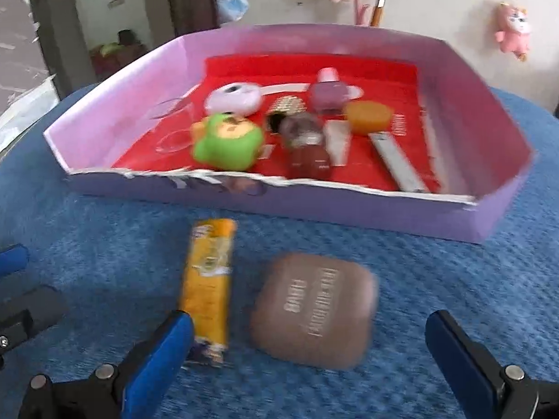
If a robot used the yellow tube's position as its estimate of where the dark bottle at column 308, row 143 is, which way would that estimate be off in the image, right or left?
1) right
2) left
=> 2
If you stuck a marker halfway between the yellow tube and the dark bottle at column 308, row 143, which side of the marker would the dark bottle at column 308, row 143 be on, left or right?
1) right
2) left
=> 1
